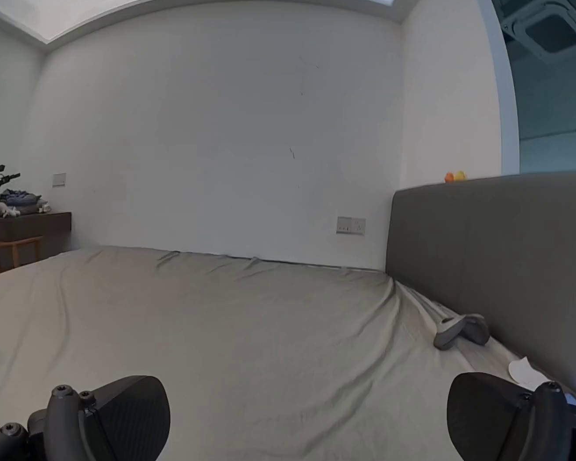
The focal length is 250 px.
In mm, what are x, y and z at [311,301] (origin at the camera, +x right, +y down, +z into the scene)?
(81, 246, 830)

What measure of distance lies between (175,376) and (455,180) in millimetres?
1119

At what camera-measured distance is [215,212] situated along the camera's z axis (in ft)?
4.735

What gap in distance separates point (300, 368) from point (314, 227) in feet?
3.510

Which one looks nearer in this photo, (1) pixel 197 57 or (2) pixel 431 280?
(2) pixel 431 280

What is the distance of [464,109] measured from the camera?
809mm

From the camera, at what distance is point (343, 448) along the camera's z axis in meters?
0.242

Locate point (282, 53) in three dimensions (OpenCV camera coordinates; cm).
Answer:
(-5.9, -115.5, 137.2)

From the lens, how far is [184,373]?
1.263ft

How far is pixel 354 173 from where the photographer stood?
1442mm

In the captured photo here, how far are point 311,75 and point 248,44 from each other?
1.586 ft

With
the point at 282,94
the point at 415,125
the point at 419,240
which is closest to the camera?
the point at 419,240

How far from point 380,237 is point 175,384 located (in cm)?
137.9

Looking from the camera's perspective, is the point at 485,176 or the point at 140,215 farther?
the point at 140,215

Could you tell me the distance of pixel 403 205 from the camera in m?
1.258

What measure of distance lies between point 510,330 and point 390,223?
1.010m

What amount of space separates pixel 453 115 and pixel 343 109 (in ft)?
2.265

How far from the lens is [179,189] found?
1.426 meters

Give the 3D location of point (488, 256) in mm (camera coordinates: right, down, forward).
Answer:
(609, 64, 591)

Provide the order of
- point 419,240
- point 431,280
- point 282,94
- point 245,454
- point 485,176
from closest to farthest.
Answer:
point 245,454, point 485,176, point 431,280, point 419,240, point 282,94

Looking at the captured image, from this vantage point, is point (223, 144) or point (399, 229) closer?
point (399, 229)

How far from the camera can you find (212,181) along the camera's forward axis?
4.689 feet

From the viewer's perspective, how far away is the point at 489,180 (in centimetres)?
61.7
